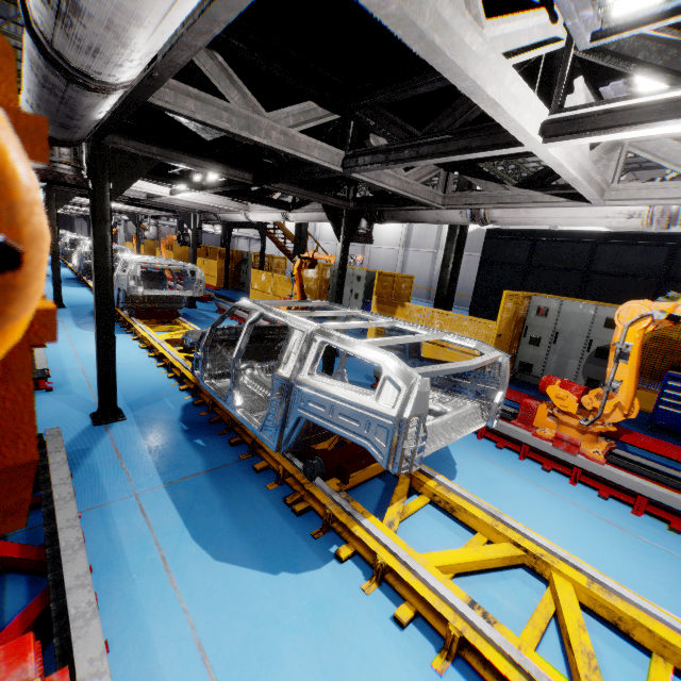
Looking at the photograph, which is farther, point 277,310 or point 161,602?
point 277,310

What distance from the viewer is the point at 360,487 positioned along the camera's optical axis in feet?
12.7

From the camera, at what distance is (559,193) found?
3971 mm

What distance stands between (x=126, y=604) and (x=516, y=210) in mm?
5564

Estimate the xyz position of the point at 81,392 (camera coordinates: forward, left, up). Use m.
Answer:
(5.25, 4.00, -0.80)

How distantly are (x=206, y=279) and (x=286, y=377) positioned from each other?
1942 cm

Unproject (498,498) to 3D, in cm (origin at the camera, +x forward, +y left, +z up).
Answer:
(399, -185, -185)

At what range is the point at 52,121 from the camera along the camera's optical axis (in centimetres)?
270

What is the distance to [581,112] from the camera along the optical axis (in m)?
2.13

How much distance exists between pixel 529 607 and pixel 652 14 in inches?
152

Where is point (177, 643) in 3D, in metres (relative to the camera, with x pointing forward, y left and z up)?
(2.16, 1.03, -1.92)

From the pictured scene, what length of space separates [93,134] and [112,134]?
473mm

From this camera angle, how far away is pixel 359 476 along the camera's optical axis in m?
3.78

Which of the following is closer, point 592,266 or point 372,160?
point 372,160

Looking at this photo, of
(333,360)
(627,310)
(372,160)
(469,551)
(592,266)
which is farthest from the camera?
(592,266)

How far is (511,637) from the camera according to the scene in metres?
2.23

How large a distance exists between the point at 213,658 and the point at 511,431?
4469mm

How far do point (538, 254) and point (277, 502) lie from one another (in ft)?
45.0

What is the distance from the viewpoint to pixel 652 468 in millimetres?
4516

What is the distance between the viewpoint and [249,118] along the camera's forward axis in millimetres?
2938

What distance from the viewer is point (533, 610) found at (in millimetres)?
2680

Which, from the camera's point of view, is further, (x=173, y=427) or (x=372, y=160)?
(x=173, y=427)

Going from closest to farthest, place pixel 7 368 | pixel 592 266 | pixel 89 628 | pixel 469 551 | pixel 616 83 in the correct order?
1. pixel 7 368
2. pixel 89 628
3. pixel 616 83
4. pixel 469 551
5. pixel 592 266
